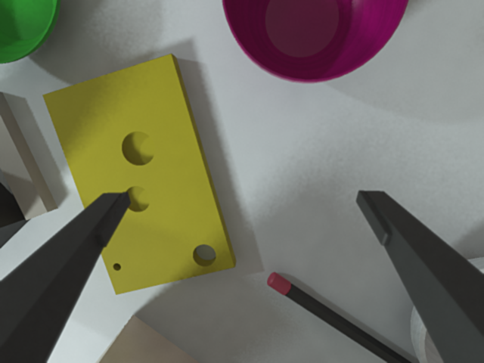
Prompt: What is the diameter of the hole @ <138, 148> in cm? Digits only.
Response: 2.2

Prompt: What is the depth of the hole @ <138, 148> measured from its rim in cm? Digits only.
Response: 0.5

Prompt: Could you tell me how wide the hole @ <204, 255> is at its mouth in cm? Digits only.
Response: 1.6

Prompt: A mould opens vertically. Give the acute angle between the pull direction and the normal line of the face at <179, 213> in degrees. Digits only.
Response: 0

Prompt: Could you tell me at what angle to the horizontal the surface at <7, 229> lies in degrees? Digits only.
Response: 89

